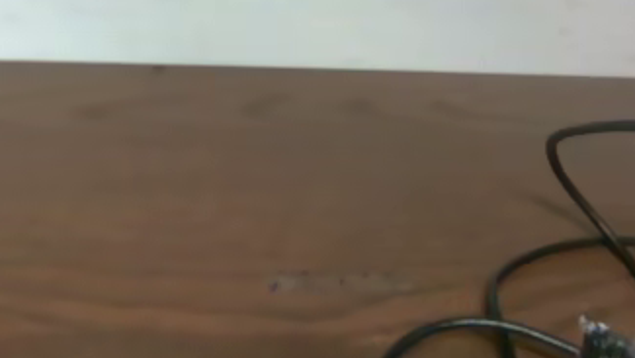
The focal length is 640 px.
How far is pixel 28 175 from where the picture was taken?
17.11 inches

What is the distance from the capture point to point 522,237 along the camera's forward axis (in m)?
0.43

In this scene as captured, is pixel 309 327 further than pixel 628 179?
No

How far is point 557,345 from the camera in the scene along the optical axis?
0.34m

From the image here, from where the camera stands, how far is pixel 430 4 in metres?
0.62

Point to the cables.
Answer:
(620,241)

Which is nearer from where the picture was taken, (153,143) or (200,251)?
(200,251)

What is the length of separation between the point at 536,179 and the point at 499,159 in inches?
1.26

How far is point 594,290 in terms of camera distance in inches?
15.34

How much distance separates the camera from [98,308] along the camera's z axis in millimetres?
334

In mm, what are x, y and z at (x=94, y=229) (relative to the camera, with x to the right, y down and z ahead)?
(-142, 32, 389)

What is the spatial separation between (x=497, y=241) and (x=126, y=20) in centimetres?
39.3

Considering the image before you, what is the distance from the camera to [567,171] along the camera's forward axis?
504 millimetres

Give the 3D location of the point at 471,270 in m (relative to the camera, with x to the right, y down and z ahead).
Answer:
(0.091, 0.055, 0.394)

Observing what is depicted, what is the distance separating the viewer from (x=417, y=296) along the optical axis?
1.213 feet

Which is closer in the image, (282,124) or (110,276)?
(110,276)

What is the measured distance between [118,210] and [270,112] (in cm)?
18.2

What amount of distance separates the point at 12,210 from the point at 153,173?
0.10 m
